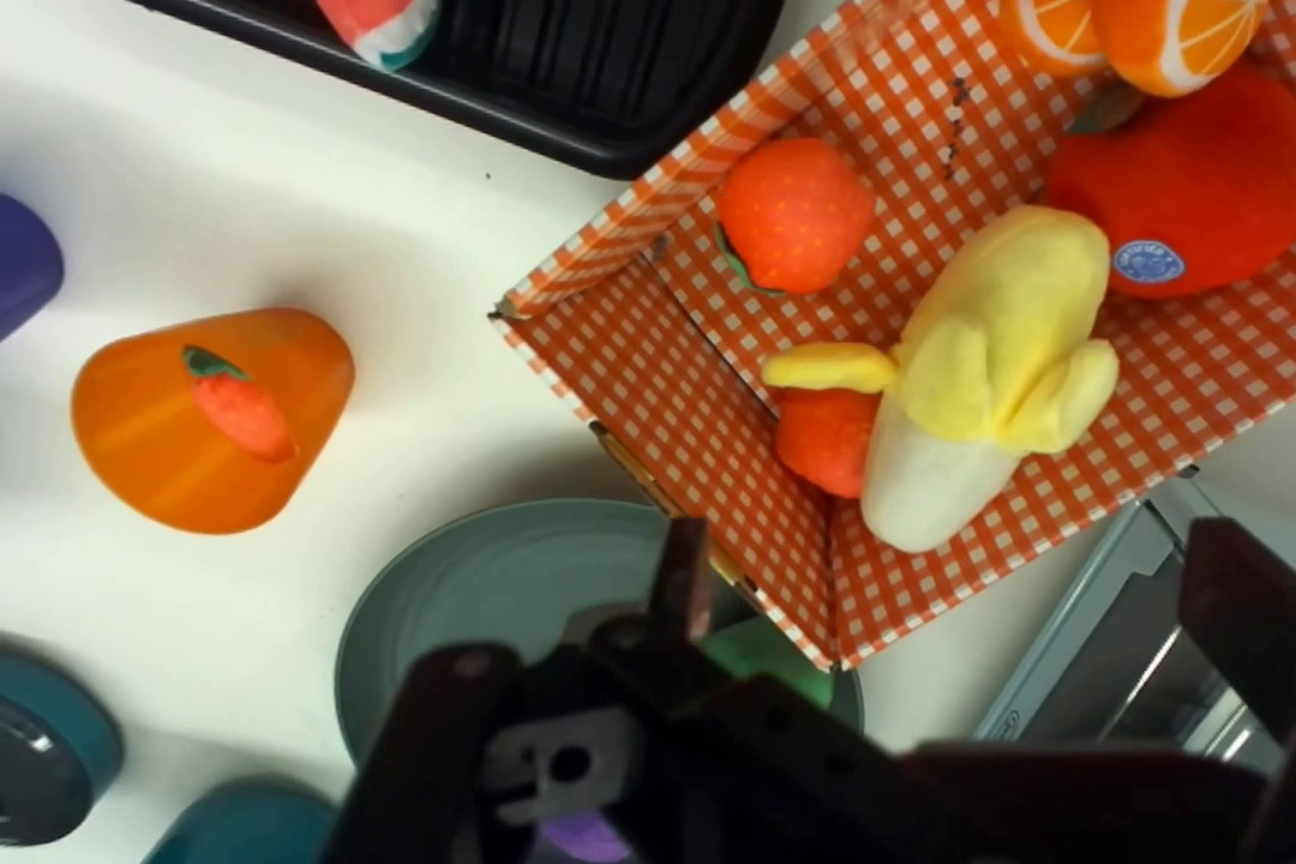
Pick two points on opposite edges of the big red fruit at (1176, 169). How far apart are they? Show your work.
Actual size: about 6.4 cm
Endpoints: (1147, 100), (1224, 285)
Size in the image = sqrt((1224 - 1147)^2 + (285 - 100)^2) = 200 px
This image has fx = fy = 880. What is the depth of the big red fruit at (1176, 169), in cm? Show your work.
Depth = focal length * actual size / size in the image = 880 * 6.4 / 200 = 28.2 cm
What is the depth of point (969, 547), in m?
0.316
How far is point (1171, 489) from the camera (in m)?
0.355
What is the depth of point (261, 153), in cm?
34.7
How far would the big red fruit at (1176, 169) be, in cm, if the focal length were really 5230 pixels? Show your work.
Depth = focal length * actual size / size in the image = 5230 * 6.4 / 200 = 167.4 cm
